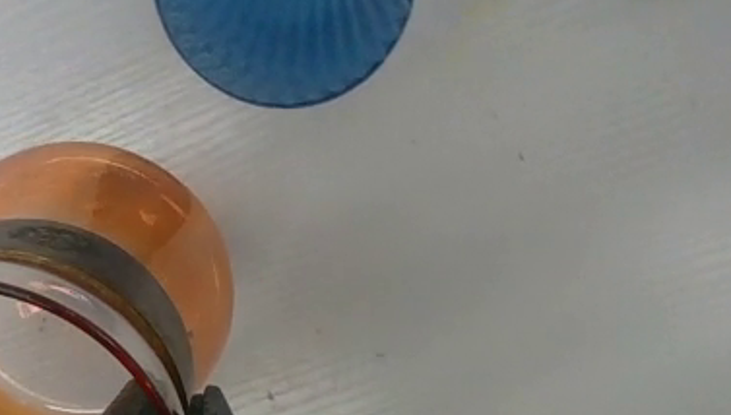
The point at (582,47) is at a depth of 34 centimetres.
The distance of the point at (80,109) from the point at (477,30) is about 15 centimetres.
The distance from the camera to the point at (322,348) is 32 centimetres.
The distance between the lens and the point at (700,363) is 35 centimetres.
